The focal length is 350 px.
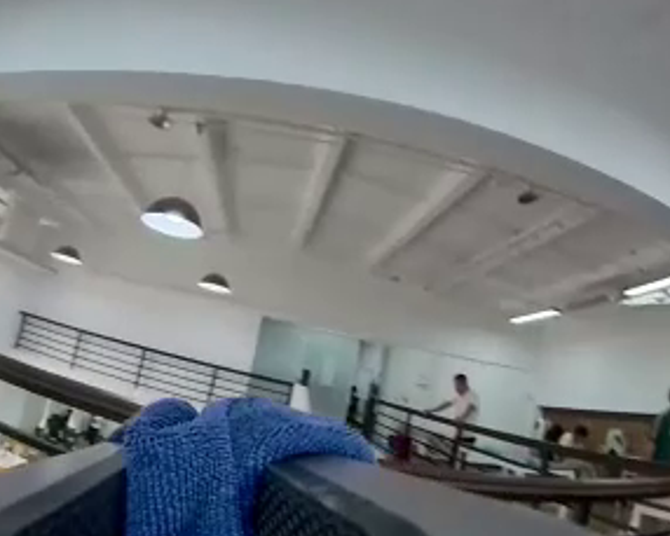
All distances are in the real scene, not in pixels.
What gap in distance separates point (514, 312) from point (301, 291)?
449.2 cm

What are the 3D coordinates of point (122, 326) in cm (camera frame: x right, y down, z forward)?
(-391.4, 115.4, 578.1)

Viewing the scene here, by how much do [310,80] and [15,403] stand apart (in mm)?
8564

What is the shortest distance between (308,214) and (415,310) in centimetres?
325.8

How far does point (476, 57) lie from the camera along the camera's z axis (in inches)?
57.66

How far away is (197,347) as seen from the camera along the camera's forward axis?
20.026 feet

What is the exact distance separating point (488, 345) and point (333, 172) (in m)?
5.157

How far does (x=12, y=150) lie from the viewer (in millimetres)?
3408

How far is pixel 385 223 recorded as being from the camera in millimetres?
5597

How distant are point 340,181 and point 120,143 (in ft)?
9.640

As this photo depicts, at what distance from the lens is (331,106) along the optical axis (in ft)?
4.302

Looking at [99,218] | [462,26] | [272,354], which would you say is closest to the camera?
[462,26]

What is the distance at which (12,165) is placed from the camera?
138.18 inches

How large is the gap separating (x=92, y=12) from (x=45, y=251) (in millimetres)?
5924

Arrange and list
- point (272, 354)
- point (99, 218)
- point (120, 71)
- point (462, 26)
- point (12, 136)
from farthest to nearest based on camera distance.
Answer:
point (272, 354) > point (99, 218) > point (12, 136) > point (462, 26) > point (120, 71)

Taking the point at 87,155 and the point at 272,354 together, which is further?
the point at 272,354

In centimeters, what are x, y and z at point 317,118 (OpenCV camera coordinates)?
(-4.6, -59.3, 137.7)

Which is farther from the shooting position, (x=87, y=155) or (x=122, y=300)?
(x=122, y=300)

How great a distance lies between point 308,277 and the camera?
6933 mm

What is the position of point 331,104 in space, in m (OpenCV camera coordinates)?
(0.012, -0.611, 1.299)

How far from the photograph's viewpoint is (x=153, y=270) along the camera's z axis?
6.065 metres

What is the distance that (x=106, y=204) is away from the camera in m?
5.119

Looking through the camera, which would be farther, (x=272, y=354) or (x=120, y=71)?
(x=272, y=354)
